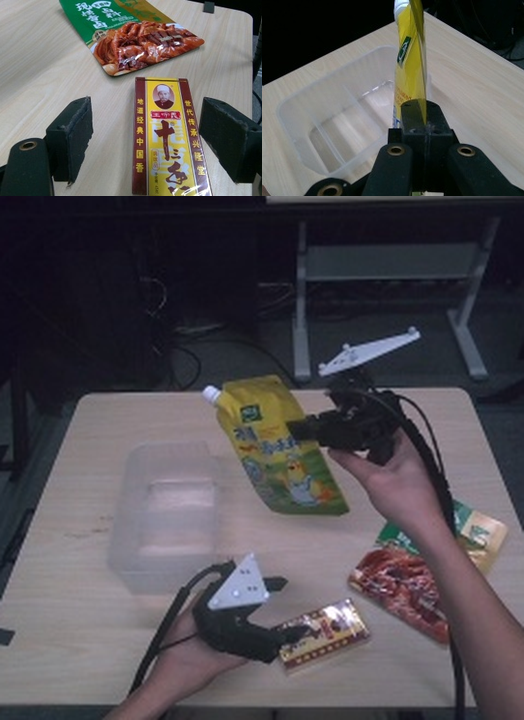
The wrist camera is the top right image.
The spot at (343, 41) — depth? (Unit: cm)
It's roughly 113.8 centimetres from the lens.
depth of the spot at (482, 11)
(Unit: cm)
It's about 135.2 centimetres away.
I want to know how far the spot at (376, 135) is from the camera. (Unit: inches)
It's roughly 15.5 inches from the lens.
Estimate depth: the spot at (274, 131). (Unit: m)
Estimated at 0.424 metres.
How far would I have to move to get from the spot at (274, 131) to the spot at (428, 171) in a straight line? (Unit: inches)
Around 16.9 inches.
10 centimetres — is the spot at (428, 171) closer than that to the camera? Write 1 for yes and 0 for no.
1
